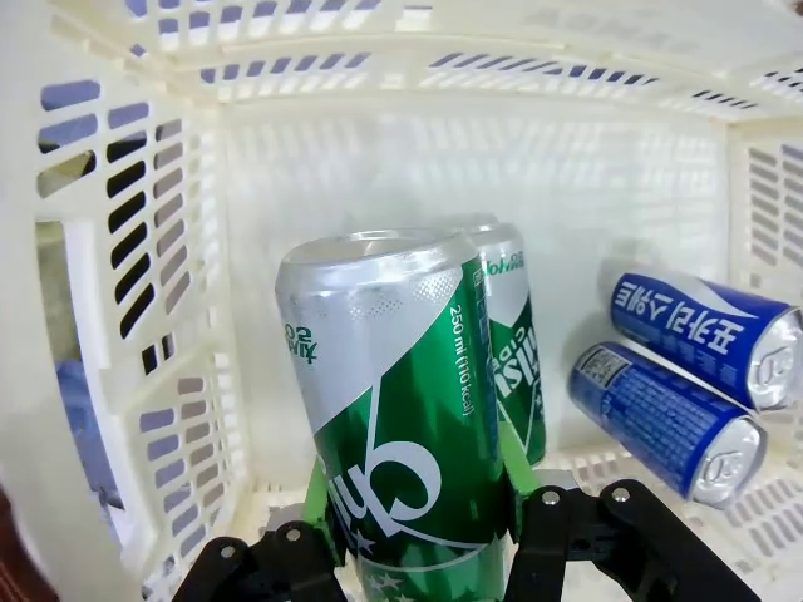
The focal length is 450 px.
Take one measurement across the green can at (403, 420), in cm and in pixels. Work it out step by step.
Physical size ≈ 4.6 cm
Edges: (313, 432), (496, 408)
Size in the image = √((496 − 313)² + (432 − 408)²) = 185 px
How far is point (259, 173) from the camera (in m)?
0.23
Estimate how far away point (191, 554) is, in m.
0.16
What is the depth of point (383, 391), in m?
0.10
